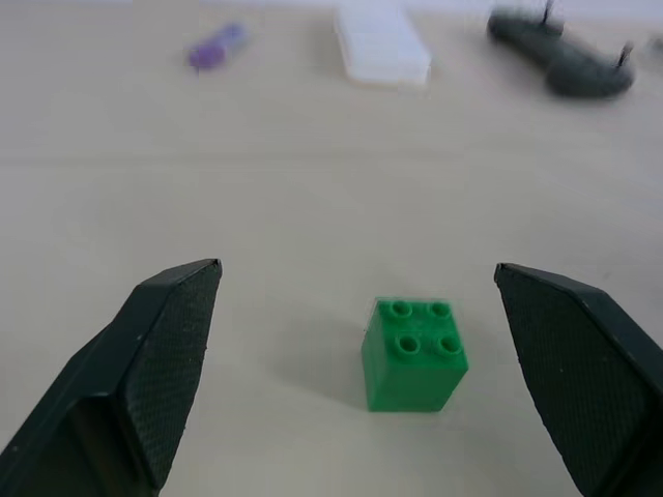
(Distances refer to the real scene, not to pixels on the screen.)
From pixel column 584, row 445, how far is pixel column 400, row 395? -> Roughly 4 inches
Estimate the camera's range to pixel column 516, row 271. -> Roughly 4 inches
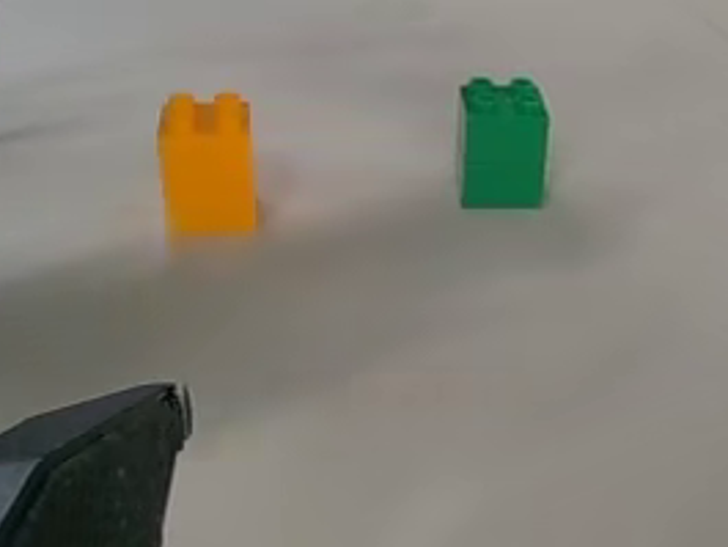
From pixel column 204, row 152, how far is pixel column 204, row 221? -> Roughly 1 inch
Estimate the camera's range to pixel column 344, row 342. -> Roughly 13 inches
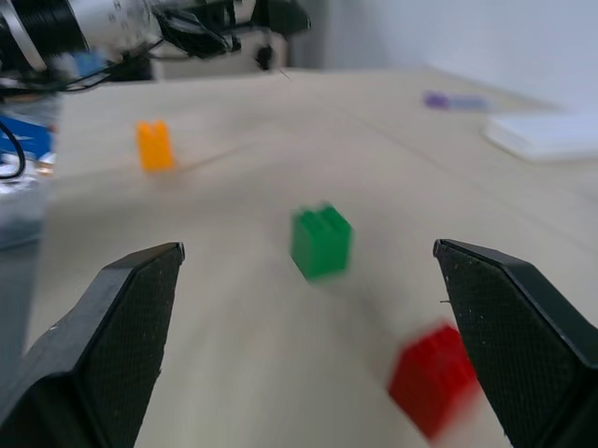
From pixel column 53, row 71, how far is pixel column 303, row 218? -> Roughly 11 inches
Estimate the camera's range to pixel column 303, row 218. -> Roughly 10 inches
